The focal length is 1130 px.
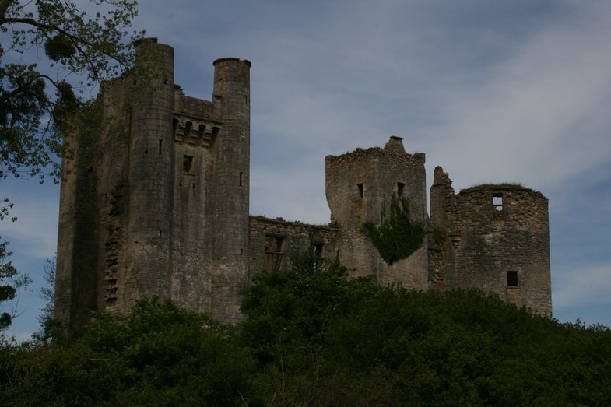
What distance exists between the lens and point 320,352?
30.4 m

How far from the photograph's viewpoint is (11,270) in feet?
85.6

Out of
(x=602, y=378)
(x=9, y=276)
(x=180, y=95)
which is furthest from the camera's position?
(x=180, y=95)

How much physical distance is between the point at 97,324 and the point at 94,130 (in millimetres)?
5521

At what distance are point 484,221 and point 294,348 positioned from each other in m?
15.7

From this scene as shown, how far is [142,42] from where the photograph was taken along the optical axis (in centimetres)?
2881

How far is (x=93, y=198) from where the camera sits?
37719 mm

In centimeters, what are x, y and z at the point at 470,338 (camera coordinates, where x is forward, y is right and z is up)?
(2923, 426, -349)

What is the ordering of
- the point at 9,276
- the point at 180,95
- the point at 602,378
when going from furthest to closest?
the point at 180,95 > the point at 602,378 > the point at 9,276

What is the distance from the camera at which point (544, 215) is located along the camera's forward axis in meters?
44.3

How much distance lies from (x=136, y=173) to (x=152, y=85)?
9.47 feet

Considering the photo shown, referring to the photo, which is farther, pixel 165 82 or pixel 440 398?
pixel 165 82

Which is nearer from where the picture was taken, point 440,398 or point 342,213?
point 440,398

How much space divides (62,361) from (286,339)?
8199 millimetres

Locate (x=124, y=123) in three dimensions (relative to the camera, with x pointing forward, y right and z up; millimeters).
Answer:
(36406, -5801, 2575)

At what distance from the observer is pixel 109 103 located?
3738 centimetres

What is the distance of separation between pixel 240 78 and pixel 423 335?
12655 mm

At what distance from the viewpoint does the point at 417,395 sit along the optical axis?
27.7m

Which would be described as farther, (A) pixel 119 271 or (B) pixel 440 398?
(A) pixel 119 271

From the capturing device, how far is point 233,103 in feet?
125

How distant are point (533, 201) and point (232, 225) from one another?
526 inches

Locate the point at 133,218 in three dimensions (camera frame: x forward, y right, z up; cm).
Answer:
(3528, -535, -46)

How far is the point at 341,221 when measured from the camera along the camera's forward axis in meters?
42.1
